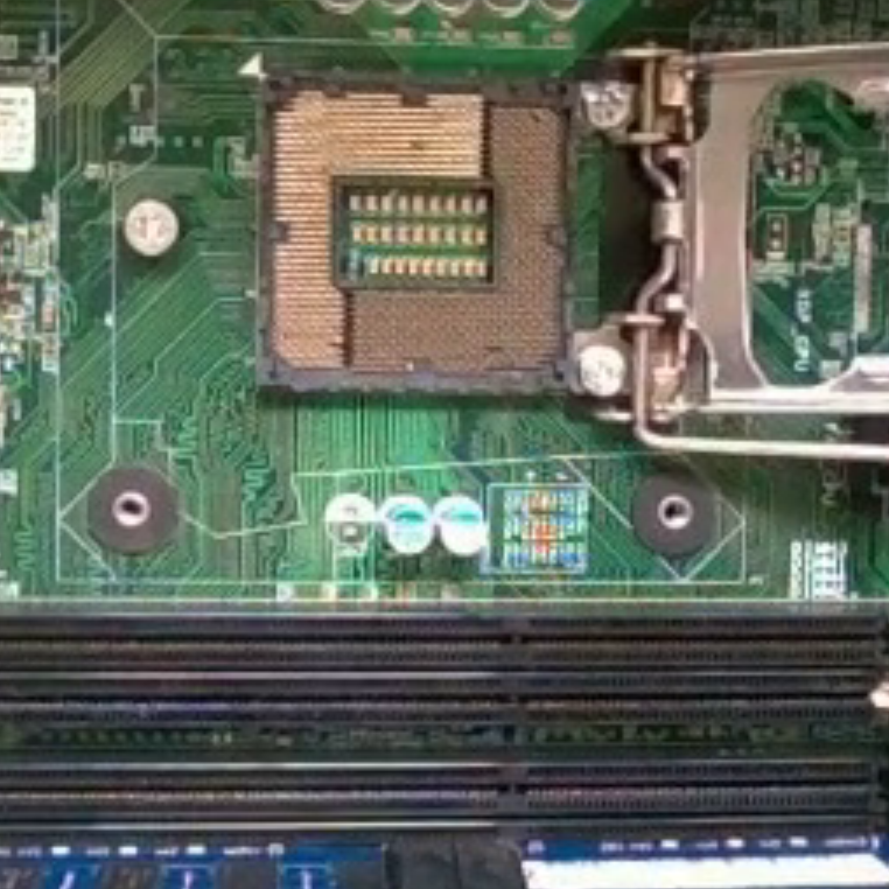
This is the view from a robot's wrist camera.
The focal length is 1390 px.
Q: If I exchange the positions of the open CPU socket and the ram, which way does the ram travel in this photo, left or right?
[A] right [B] left
A: A
Q: Copying the photo's arrangement of the open CPU socket and the ram onto a shelf, which side would the open CPU socket occupy, left or right?
[A] right [B] left
A: A
Q: With y measured downward from the top of the image, whose center has the lower y number, the open CPU socket or the ram?
[A] the open CPU socket [B] the ram
A: A
